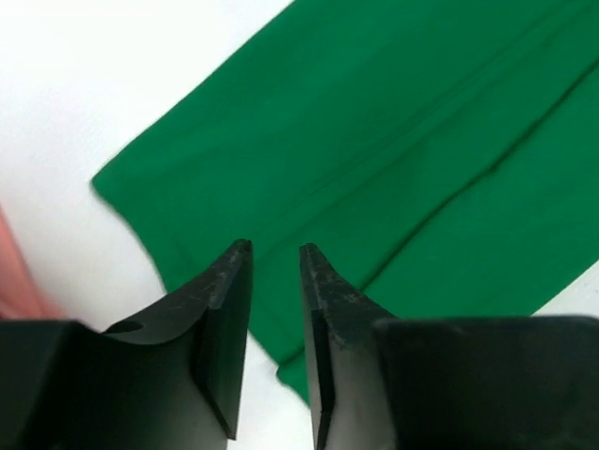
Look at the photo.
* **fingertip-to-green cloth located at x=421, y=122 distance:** 138 millimeters
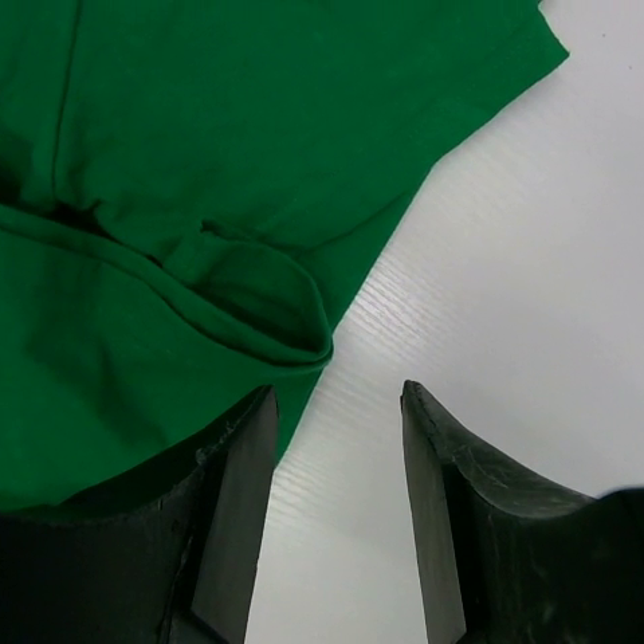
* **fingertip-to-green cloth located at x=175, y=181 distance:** 99 millimeters
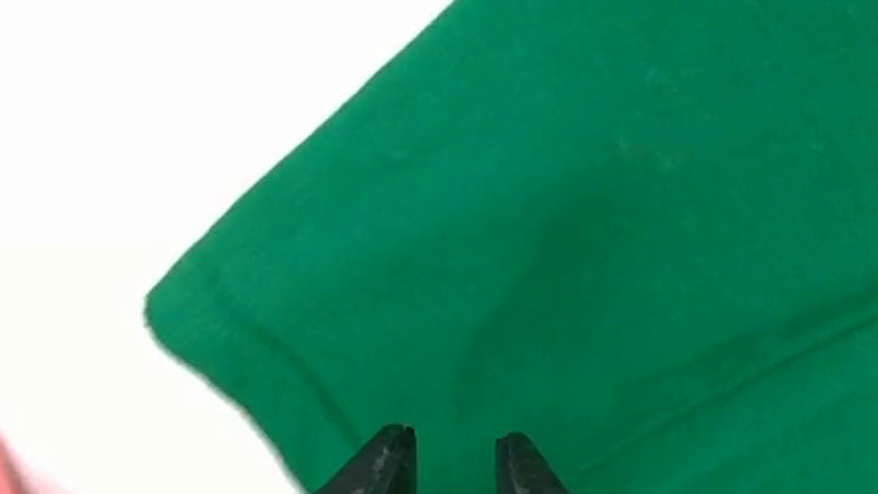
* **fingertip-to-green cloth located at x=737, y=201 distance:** 70 millimeters
